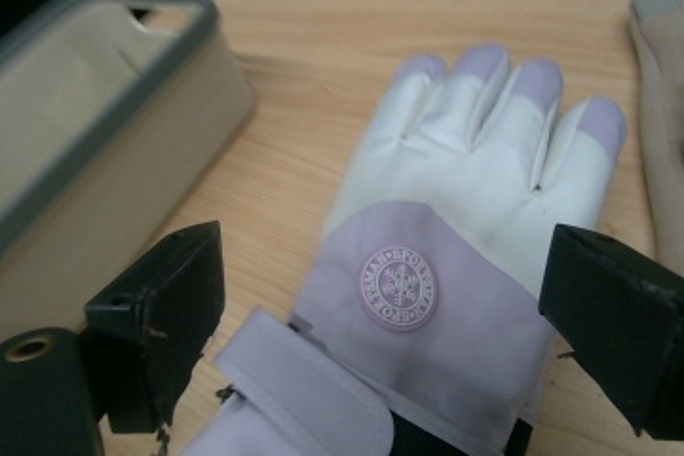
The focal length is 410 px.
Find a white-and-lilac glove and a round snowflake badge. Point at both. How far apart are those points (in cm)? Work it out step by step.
White-and-lilac glove: pixel (417, 316), depth ≈ 14.1 cm
Round snowflake badge: pixel (399, 297), depth ≈ 14.4 cm
Gap across the image ≈ 0.8 cm
Depth gap = 14.4 - 14.1 = 0.3 cm
Straight-line distance = √(gap across the image² + depth gap²) = √(0.8² + 0.3²) = 0.9 cm
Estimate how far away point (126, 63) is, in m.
0.393
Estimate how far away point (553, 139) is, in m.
0.168
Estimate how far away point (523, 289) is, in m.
0.137
